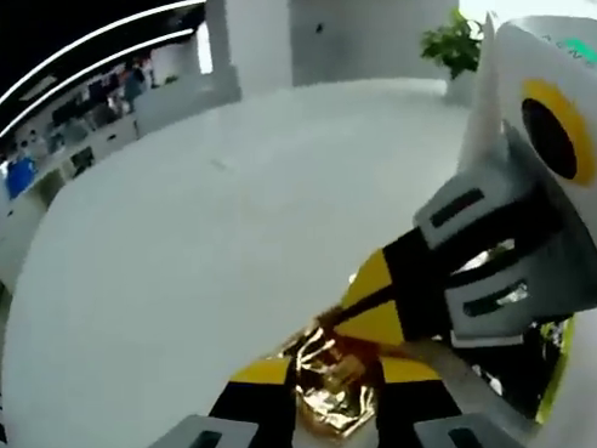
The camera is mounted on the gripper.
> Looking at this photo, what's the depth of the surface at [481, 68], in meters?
0.119 m.
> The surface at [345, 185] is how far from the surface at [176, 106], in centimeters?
96.4 cm.
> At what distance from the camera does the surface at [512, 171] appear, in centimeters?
7.7 cm.
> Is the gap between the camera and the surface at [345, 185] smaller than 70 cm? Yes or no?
Yes.
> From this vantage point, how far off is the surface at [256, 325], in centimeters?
15.0 cm.
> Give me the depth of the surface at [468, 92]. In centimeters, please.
65.2 cm.
